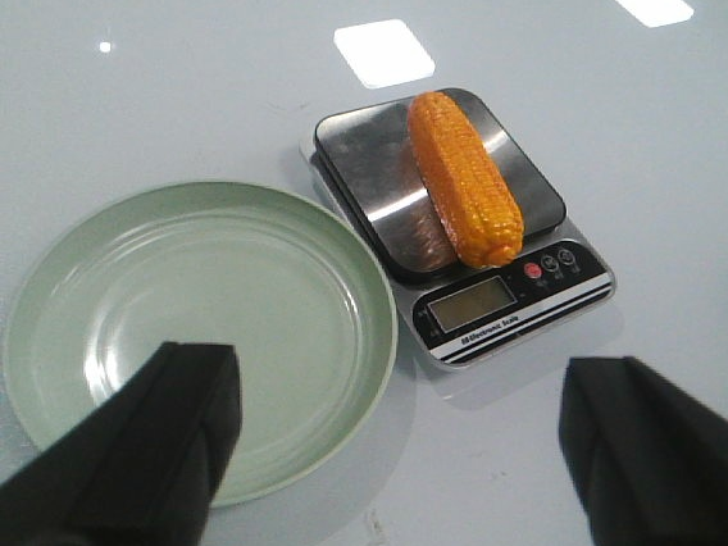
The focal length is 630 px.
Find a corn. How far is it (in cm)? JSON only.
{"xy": [471, 196], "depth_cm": 36.1}
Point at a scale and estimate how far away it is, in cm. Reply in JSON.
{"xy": [465, 313], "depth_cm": 37.6}
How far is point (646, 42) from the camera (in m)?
0.649
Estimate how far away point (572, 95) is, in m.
0.571
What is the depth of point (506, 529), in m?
0.329
